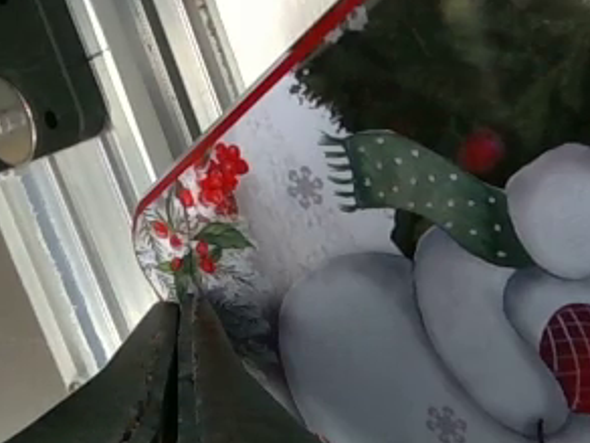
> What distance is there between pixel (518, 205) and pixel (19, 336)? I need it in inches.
10
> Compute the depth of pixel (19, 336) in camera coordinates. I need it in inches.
12
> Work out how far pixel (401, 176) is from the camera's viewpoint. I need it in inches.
4
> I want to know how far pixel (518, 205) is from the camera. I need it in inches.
4
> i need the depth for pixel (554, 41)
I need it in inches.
4
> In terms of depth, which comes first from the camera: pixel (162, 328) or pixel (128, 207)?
pixel (162, 328)
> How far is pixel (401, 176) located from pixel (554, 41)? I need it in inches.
1
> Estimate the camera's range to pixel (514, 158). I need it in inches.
4
